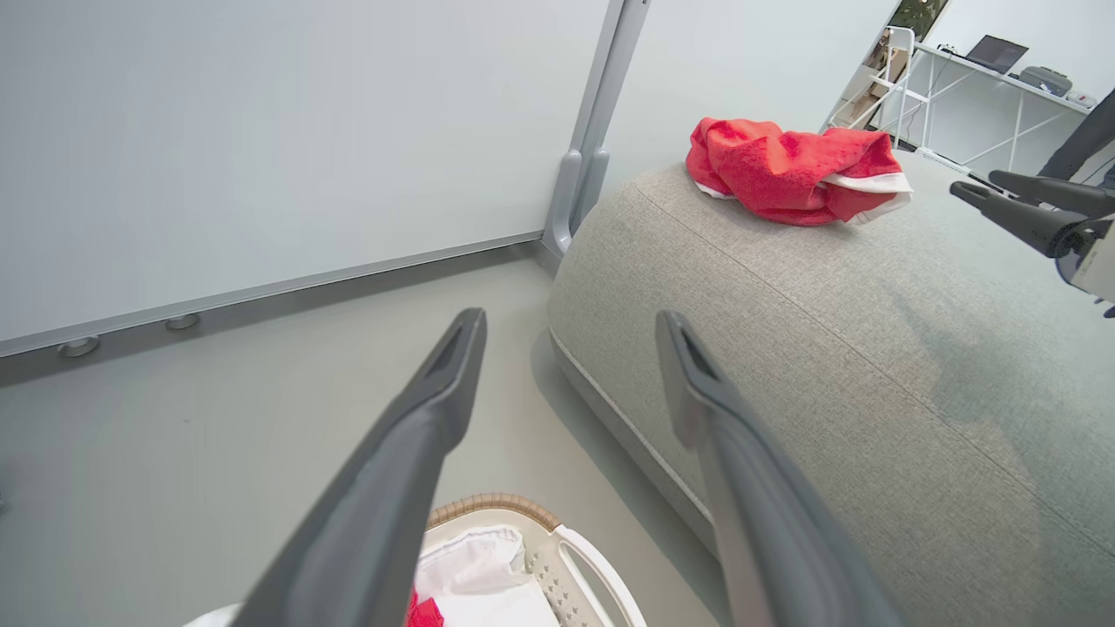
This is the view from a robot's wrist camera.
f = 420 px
open gripper how much for the red cloth at (811, 179)? -> about 78 mm
